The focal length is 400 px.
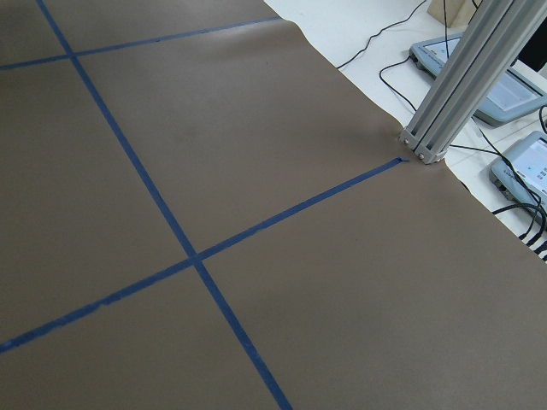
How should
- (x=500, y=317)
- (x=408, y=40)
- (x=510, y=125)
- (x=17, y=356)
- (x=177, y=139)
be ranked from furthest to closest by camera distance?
(x=408, y=40), (x=510, y=125), (x=177, y=139), (x=500, y=317), (x=17, y=356)

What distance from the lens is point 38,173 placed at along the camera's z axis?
0.465 meters

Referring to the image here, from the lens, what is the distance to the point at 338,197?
0.528m

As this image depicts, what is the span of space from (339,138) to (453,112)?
0.522 ft

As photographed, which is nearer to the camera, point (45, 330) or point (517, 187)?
point (45, 330)

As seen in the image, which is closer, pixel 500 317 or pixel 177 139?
pixel 500 317

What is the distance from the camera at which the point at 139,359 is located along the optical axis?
1.197 ft

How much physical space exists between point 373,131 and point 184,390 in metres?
0.457

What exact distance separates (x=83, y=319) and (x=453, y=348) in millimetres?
383

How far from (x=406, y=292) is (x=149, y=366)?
0.289 meters

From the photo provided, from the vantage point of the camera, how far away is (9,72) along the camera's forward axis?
0.557 meters

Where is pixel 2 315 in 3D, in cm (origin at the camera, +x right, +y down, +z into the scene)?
(-25.2, 10.4, 36.5)

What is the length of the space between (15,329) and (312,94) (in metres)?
0.512

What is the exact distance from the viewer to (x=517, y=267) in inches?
20.17

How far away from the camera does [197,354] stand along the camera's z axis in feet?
1.235

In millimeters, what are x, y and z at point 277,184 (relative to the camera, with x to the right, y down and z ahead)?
(4, -26, 523)

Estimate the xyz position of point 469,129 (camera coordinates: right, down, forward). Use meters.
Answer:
(0.421, -0.160, 0.852)

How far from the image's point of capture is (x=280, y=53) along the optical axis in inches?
27.88

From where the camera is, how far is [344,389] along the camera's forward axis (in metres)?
0.382

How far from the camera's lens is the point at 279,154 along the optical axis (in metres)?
0.557

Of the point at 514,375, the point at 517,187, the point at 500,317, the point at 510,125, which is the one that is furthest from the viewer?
the point at 510,125

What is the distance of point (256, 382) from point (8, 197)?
33.7 centimetres
